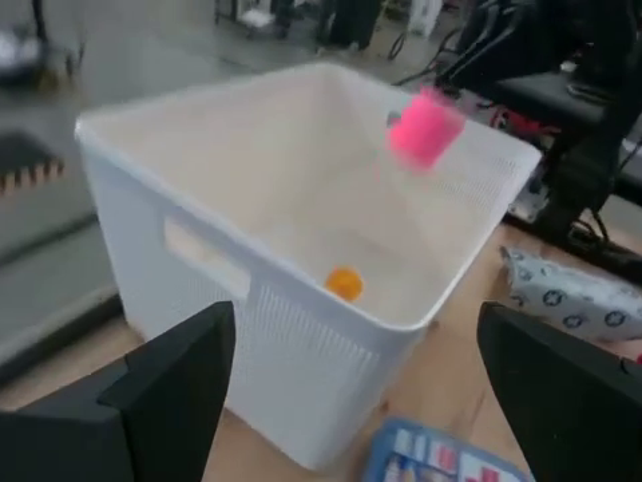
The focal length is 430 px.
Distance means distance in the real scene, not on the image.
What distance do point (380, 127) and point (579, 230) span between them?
0.402m

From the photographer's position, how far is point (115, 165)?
0.992ft

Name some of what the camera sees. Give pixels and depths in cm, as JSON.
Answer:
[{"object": "pink cup", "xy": [425, 129], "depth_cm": 36.9}]

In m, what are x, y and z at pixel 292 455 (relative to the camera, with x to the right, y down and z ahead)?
(-0.025, 0.187, 0.373)

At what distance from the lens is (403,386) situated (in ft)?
1.514

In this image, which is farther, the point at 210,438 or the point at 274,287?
the point at 274,287

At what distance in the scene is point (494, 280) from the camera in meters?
0.618

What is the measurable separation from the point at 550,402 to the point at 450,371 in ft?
1.432

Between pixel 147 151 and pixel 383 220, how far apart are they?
34.8cm

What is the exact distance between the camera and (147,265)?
0.356m

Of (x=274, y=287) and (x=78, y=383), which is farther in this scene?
(x=274, y=287)

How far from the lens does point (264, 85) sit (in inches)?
18.12

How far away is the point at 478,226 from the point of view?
53.1 cm

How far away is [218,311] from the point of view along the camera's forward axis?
9.9 centimetres

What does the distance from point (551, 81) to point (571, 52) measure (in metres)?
0.642

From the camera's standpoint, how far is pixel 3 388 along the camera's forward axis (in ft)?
1.266

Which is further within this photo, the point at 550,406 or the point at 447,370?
the point at 447,370

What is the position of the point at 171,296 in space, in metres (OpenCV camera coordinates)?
(-0.125, 0.047, 0.362)
